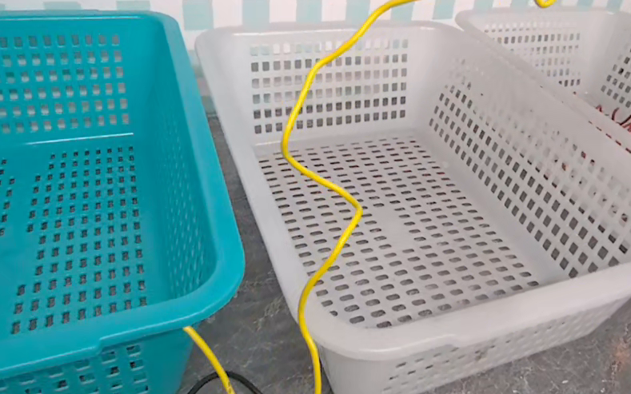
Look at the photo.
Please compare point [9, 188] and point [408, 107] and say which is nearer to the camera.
point [9, 188]
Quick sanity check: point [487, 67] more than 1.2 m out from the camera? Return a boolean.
false
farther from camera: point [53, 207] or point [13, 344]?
point [53, 207]
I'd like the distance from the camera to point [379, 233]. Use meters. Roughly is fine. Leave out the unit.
0.43
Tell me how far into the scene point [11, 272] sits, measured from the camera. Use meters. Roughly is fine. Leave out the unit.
0.39
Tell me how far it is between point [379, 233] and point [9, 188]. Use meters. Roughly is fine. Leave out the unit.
0.30
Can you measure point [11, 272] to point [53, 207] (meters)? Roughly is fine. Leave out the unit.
0.06
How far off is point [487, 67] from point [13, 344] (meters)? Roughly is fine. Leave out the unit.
0.41
